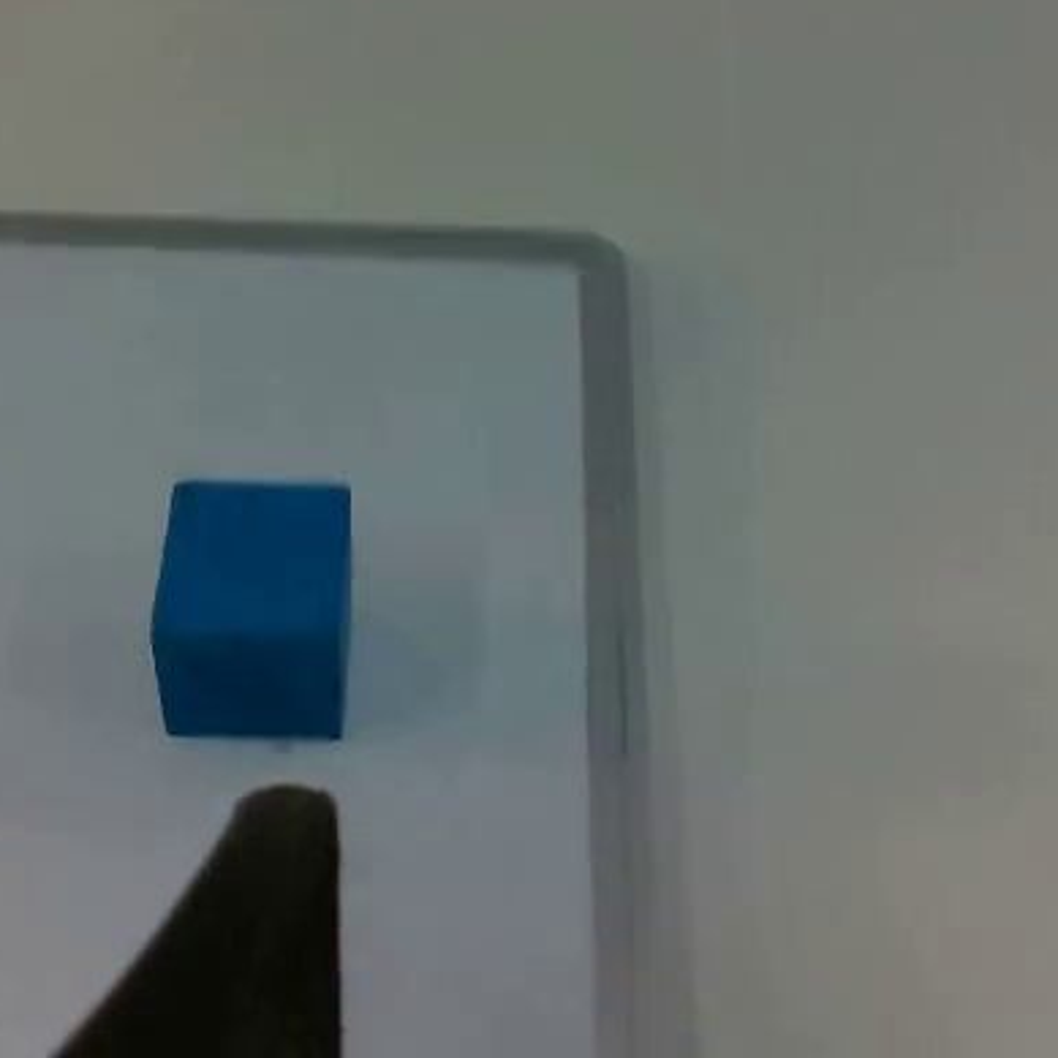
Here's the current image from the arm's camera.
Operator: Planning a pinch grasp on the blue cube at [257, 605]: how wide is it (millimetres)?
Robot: 50
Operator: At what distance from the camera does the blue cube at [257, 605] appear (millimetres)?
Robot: 423
